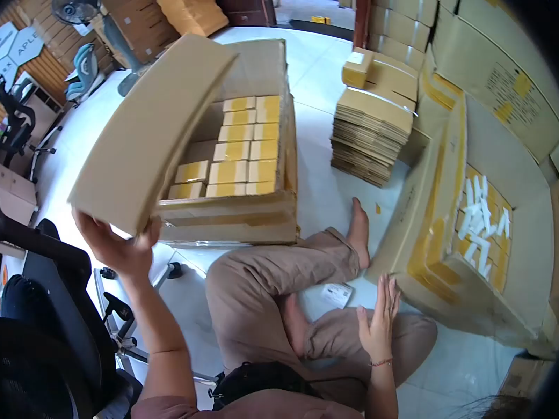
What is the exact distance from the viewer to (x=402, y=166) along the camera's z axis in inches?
28.92

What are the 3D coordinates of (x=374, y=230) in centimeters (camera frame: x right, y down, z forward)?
(32.3, 6.6, 67.3)

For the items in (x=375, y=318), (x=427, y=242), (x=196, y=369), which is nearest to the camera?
(x=427, y=242)

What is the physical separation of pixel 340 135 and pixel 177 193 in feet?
1.623

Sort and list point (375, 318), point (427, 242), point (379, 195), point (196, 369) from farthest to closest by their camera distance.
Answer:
1. point (379, 195)
2. point (196, 369)
3. point (375, 318)
4. point (427, 242)

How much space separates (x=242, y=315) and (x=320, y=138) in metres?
0.664

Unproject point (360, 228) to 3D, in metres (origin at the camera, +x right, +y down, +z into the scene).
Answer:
(0.246, 0.053, 0.614)

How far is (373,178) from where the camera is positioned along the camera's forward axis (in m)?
0.680

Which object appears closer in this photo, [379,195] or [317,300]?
[317,300]

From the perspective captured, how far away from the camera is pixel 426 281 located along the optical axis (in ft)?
1.038

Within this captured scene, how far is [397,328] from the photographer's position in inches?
17.46

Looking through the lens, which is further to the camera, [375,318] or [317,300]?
[317,300]

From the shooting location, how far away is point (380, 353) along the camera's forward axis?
1.070ft

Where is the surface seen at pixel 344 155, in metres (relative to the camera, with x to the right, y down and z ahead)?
(0.211, -0.176, 0.661)

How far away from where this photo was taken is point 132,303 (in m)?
0.216

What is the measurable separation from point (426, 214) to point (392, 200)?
33.0 cm

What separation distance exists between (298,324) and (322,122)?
0.729 m

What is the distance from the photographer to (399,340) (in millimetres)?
422

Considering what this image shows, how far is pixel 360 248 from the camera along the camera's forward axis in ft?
1.915

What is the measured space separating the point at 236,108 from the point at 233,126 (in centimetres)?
8.0

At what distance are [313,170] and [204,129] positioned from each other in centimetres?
46.4

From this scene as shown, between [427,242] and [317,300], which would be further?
[317,300]

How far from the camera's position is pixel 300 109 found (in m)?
0.838
